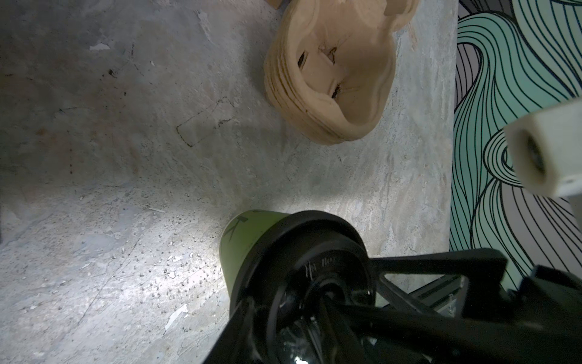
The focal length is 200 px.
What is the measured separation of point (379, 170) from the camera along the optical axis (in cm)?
30.7

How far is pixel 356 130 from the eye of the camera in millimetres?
172

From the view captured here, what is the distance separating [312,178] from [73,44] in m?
0.223

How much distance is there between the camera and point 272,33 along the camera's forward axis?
210 mm

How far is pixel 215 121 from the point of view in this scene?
18.8cm

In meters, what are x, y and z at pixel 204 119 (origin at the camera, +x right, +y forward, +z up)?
(-0.074, 0.184, 0.056)

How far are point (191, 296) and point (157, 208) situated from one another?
0.082 metres

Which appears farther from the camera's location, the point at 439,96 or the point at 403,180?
the point at 439,96

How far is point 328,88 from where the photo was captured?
0.203 metres

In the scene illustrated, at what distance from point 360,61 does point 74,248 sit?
0.277 meters

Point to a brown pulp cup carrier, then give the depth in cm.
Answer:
[331,79], 20.3 cm

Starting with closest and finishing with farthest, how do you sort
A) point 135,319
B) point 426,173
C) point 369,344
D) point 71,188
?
point 369,344, point 71,188, point 135,319, point 426,173

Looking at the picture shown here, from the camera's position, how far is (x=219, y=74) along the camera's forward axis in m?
0.188

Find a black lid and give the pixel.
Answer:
[302, 246]

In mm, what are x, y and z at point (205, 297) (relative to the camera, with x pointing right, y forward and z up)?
(-77, 192, -98)

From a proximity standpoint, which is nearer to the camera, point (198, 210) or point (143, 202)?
point (143, 202)

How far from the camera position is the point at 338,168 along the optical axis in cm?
26.7

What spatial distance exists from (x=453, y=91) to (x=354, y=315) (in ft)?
1.682

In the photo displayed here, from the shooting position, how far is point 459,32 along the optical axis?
1.432ft
